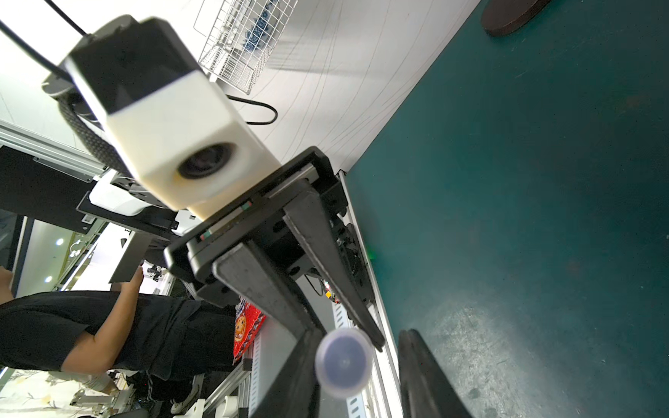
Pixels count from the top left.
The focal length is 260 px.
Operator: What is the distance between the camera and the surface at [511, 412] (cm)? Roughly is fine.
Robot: 26cm
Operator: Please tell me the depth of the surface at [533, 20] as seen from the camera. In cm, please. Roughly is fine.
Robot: 40cm
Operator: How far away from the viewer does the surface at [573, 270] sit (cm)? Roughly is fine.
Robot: 25cm
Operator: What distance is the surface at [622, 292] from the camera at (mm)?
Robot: 221mm
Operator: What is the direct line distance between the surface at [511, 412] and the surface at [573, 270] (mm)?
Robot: 153mm
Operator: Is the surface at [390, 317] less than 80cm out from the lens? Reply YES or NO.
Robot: YES
